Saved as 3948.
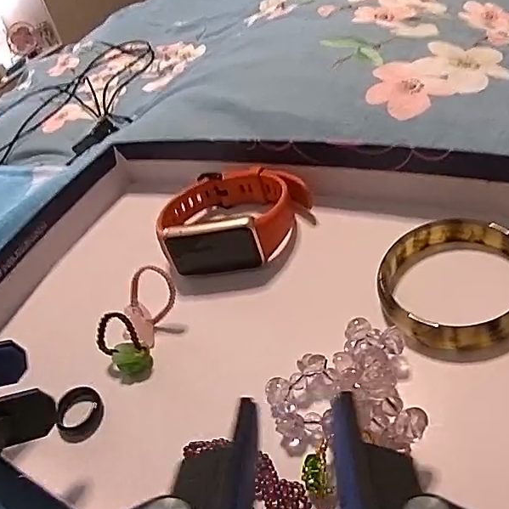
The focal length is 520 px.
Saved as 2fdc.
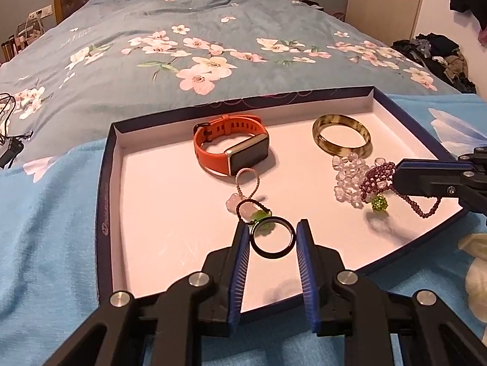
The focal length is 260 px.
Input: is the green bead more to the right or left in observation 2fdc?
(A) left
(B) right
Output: (B) right
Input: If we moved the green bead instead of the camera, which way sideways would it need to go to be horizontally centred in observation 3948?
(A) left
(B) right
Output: (B) right
